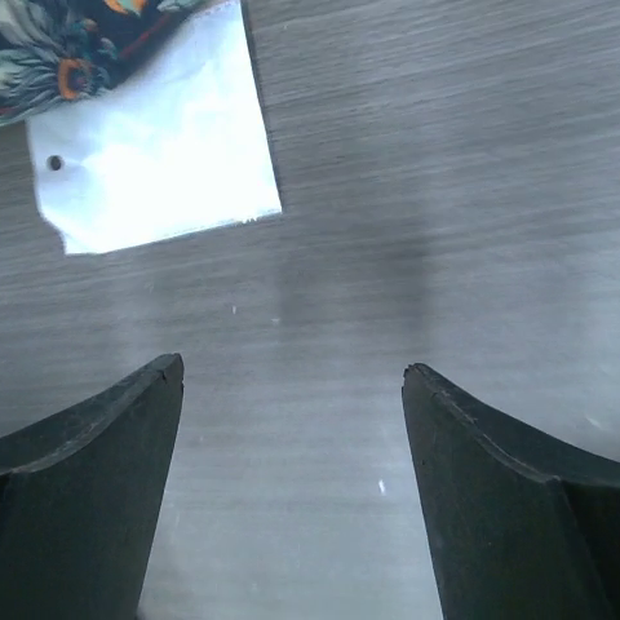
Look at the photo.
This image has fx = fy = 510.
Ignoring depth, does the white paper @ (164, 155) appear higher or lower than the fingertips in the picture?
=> Higher
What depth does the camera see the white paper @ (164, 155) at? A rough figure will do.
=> 240 millimetres
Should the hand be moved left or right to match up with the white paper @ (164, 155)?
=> Left
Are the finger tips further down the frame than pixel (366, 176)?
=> Yes
